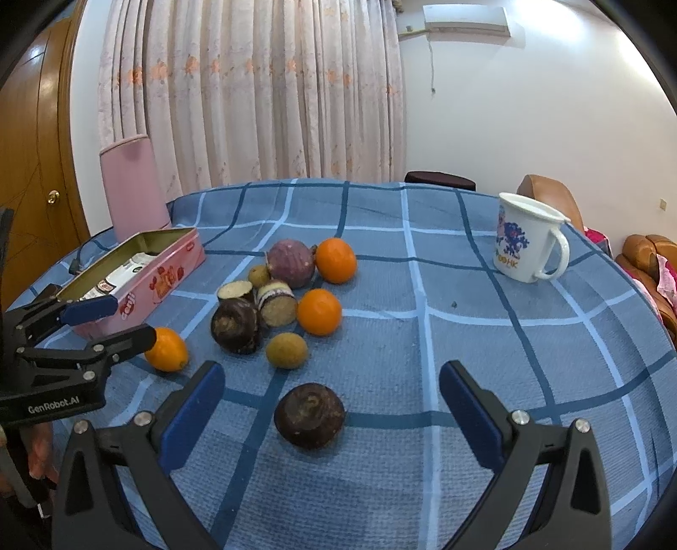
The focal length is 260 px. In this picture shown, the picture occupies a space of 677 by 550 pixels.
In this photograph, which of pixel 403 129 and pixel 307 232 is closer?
pixel 307 232

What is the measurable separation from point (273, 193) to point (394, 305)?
1.147 feet

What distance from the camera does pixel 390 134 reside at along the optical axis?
6.678ft

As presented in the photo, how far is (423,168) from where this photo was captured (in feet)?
7.451

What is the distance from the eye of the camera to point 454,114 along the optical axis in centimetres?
181.0

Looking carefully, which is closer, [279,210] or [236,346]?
[236,346]

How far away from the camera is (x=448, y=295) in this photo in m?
0.243

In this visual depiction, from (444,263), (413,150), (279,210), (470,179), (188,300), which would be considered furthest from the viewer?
(413,150)

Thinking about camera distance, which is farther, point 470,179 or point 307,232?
point 470,179

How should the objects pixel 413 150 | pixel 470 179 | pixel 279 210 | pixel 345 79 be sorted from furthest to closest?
pixel 413 150
pixel 470 179
pixel 345 79
pixel 279 210

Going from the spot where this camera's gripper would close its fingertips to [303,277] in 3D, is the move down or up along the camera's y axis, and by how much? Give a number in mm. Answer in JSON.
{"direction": "up", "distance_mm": 49}

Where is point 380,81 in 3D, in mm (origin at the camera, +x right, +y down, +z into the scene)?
(429, -1790, 1656)

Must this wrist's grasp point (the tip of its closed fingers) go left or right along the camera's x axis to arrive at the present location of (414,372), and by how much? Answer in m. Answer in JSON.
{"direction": "right", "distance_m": 0.059}

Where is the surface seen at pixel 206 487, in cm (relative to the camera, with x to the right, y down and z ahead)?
(-7.0, 11.2, 10.2)

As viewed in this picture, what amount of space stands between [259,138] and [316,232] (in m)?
1.154

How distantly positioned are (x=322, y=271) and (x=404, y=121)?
258.0 cm

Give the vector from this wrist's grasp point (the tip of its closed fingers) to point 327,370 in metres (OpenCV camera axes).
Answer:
(-0.003, 0.021, 0.050)

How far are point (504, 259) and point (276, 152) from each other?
1405mm

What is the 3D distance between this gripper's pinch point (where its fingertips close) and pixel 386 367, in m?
0.065

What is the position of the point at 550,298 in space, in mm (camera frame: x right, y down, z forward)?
(265, 10, 228)

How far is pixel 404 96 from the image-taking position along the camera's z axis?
193.1 centimetres

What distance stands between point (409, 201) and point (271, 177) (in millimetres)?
1172

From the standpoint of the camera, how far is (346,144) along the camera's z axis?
170.4 cm

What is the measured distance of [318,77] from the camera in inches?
48.97

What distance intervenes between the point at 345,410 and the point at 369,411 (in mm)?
15

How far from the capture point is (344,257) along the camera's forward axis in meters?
0.255

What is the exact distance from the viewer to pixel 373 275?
0.925ft
